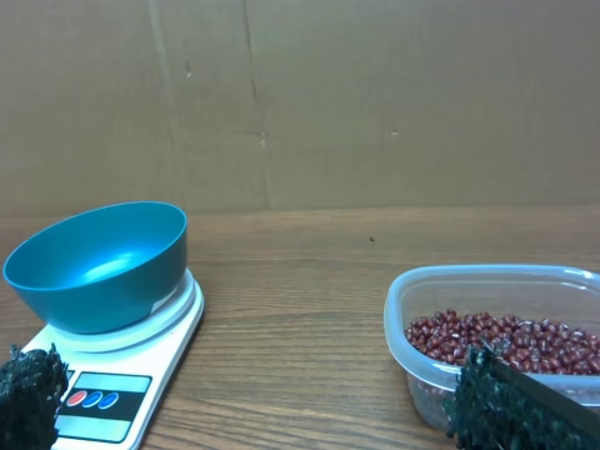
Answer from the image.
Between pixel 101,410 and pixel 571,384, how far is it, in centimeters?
30.4
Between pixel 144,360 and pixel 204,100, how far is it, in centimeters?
40.0
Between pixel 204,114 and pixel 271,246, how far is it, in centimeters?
23.3
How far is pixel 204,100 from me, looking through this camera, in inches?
23.4
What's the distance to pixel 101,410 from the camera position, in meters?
0.293
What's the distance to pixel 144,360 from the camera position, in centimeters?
33.1
